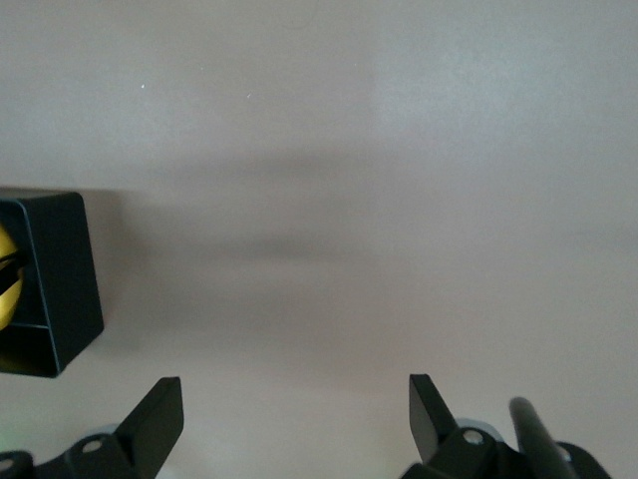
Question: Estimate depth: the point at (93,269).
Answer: approx. 22.3 in

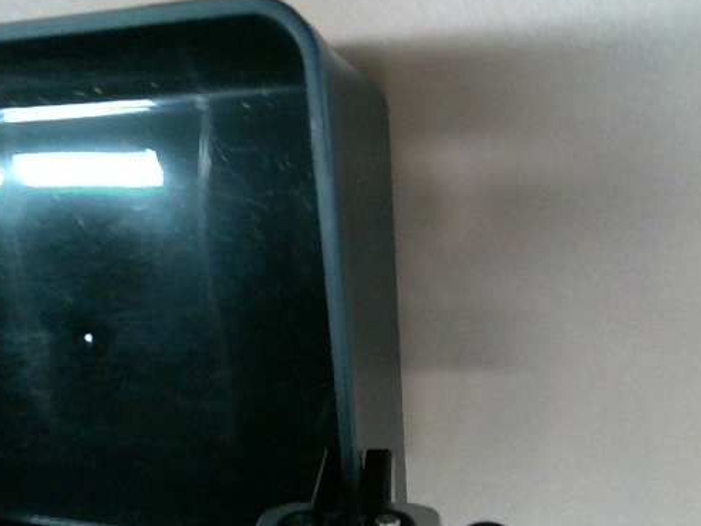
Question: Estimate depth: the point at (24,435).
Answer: approx. 12.4 in

